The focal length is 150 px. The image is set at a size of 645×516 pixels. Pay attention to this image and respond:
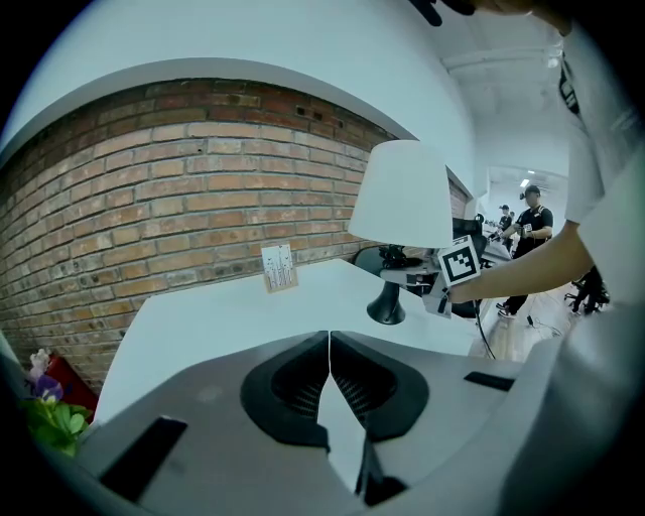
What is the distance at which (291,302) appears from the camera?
0.404m

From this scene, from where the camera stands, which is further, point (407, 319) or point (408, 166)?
point (407, 319)

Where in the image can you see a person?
(529,233)

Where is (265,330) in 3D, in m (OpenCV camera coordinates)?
(-0.130, 0.160, 0.305)

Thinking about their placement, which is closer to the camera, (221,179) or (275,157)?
(221,179)

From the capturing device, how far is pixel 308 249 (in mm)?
648

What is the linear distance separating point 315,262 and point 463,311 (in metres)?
0.989

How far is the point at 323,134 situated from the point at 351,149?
15.7 centimetres

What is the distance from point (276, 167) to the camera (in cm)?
47.8

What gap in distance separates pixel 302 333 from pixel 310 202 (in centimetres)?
47.9

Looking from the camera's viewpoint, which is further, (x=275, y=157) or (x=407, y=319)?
(x=275, y=157)

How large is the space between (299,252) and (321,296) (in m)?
0.254

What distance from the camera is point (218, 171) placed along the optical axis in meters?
0.382

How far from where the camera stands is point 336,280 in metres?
0.533

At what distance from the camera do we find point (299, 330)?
0.313 meters

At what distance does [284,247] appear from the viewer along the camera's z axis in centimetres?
46.4

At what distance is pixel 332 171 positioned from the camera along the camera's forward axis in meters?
0.598

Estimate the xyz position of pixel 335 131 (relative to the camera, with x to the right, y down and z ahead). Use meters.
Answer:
(0.044, -0.543, 0.544)
